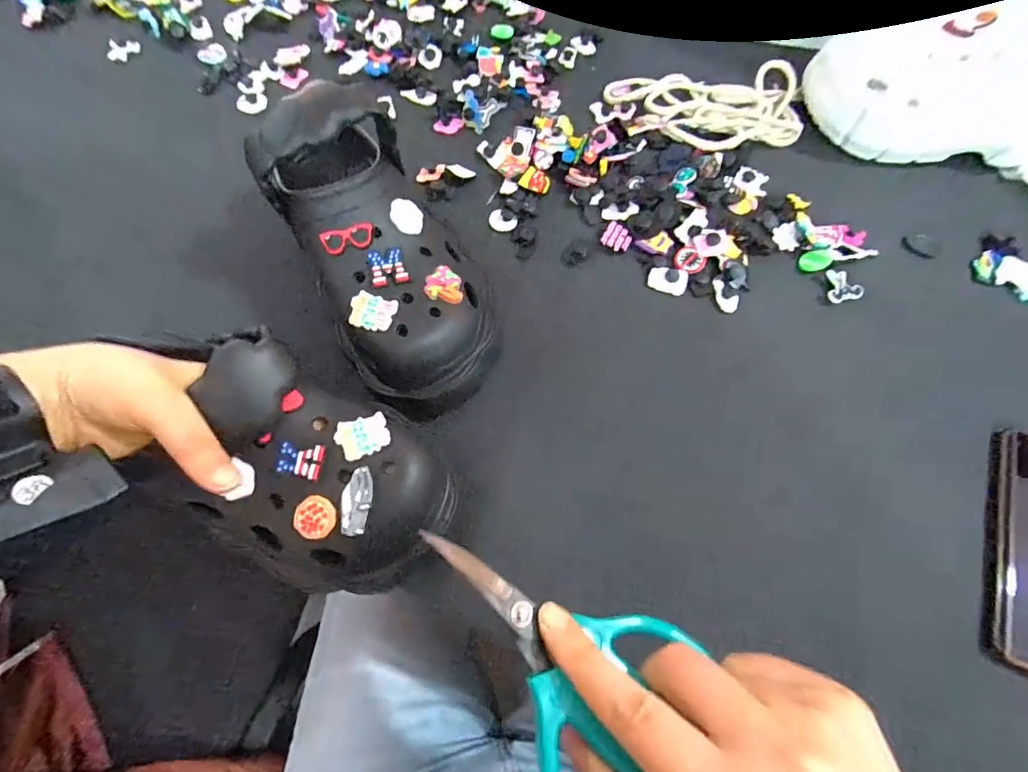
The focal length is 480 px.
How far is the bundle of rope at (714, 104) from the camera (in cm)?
46.0
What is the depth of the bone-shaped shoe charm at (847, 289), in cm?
39.2
